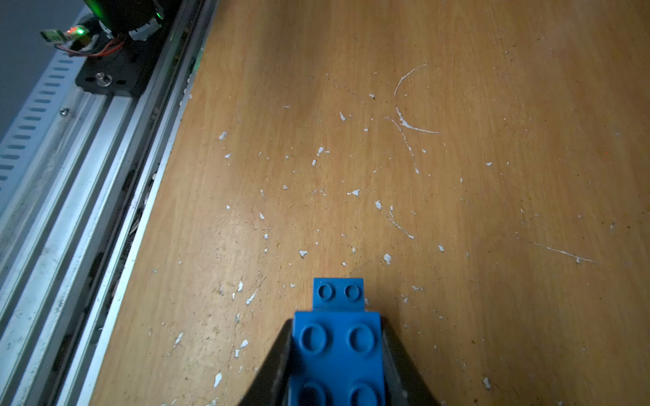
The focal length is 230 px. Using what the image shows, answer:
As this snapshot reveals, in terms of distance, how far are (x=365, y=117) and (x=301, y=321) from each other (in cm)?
22.7

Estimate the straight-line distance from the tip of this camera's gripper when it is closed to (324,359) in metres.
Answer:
0.022

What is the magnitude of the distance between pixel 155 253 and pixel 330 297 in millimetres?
180

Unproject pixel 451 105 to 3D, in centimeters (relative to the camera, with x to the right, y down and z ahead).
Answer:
(14.2, -10.3, 26.5)

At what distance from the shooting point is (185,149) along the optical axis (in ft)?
0.804

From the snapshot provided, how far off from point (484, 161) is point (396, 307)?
17.0cm

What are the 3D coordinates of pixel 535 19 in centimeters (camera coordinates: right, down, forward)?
(28.3, -23.2, 31.2)

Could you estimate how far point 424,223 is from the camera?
0.221 metres

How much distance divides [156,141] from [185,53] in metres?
0.125

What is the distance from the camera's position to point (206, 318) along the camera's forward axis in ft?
0.640

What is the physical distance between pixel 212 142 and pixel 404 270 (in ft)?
0.762

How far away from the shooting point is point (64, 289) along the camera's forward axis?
0.198 metres

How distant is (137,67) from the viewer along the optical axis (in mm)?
267

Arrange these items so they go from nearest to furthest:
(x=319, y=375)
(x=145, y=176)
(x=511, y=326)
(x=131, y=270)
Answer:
(x=319, y=375), (x=511, y=326), (x=131, y=270), (x=145, y=176)

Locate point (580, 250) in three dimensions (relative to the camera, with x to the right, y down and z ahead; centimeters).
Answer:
(23.7, 4.4, 21.4)

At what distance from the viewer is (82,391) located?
19.2 cm

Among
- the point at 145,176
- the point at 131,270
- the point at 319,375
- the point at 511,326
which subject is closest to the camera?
the point at 319,375

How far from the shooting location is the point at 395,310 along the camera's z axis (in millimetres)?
197

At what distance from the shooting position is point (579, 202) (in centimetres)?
22.9

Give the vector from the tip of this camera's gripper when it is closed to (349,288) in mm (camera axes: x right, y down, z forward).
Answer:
(12, -2, 41)

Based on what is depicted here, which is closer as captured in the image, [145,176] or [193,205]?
[193,205]

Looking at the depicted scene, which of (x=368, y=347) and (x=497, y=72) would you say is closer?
(x=368, y=347)

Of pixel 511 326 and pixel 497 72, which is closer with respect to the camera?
pixel 511 326

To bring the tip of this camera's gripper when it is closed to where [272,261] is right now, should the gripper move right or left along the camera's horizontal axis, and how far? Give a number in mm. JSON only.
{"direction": "left", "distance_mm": 53}

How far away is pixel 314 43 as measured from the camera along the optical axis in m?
0.296

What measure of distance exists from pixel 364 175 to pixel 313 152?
0.059m

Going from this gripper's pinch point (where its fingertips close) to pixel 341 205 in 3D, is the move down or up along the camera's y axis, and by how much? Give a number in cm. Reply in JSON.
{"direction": "up", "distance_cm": 4.6}
